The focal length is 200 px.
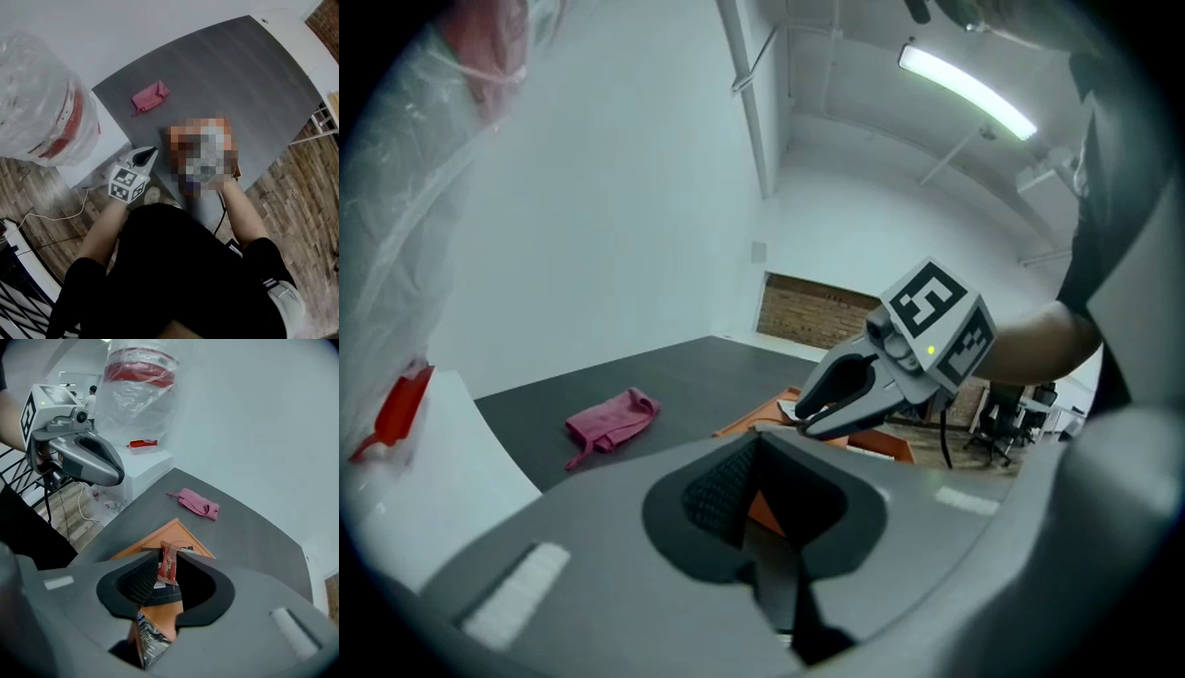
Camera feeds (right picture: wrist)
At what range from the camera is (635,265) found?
0.49 meters

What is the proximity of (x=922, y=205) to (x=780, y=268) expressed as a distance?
5.880ft

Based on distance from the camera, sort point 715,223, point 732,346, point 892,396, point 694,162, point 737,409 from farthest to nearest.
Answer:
point 732,346 → point 715,223 → point 694,162 → point 737,409 → point 892,396

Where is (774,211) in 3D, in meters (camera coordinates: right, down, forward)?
(0.181, -1.230, 1.767)

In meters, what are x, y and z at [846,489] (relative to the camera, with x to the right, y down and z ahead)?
(0.028, 0.048, 0.051)

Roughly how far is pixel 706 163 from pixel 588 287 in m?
0.65

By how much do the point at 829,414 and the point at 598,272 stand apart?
0.53 meters

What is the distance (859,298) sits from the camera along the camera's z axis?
1.91 m

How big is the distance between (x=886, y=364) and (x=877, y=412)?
44 millimetres

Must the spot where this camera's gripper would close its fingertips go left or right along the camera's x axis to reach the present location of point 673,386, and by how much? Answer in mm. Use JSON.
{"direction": "left", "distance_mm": 205}

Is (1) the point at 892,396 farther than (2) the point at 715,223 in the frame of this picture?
No

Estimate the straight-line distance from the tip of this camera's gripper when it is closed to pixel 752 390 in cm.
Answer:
44.9

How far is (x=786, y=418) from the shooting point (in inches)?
11.40

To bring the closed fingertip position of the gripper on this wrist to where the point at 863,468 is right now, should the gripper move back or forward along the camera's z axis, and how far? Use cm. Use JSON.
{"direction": "back", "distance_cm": 5.1}

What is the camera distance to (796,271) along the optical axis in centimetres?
182.8

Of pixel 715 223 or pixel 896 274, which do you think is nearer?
pixel 715 223

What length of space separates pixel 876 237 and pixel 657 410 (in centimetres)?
223.0

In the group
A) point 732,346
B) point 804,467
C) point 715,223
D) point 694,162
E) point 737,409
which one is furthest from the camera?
point 732,346

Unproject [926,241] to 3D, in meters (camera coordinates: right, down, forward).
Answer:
(1.796, -1.017, 1.609)

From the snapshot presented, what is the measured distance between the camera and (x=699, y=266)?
868mm

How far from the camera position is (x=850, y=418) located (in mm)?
157

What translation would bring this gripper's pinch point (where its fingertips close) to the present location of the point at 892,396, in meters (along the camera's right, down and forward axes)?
(0.104, -0.005, 0.032)

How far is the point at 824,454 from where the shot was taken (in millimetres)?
74

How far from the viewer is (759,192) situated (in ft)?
4.75

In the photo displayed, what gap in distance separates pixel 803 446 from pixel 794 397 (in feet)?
1.01

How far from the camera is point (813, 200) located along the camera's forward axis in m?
1.71
